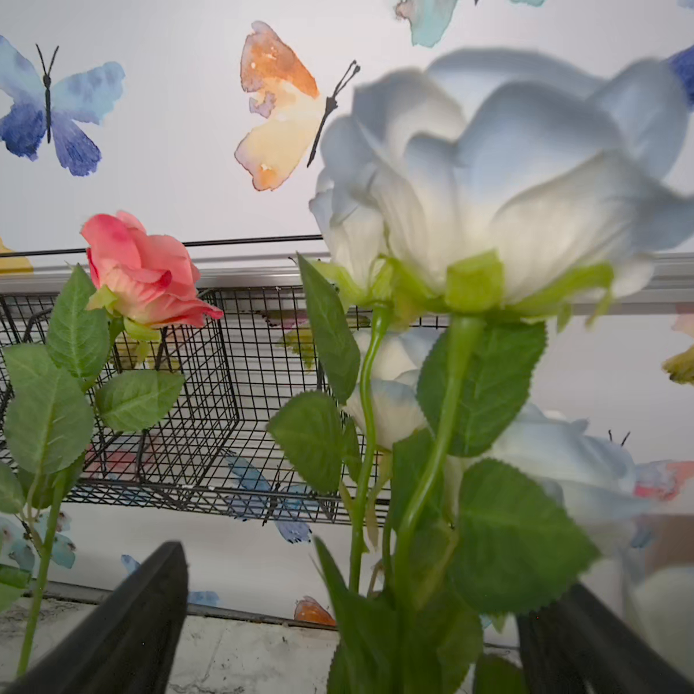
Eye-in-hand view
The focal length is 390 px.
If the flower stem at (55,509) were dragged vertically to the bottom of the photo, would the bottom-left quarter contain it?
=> Yes
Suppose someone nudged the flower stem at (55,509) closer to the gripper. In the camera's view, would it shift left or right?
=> Right
